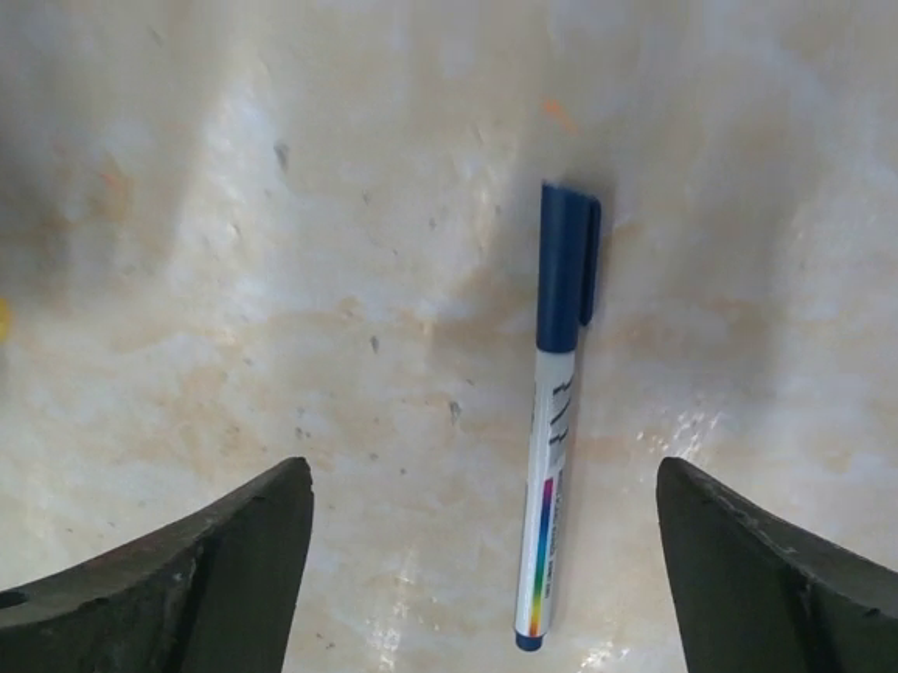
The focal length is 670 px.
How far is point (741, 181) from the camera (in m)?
0.158
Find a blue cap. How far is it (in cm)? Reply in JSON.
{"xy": [569, 209], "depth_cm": 16.2}
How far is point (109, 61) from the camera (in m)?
0.181
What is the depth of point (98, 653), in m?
0.064
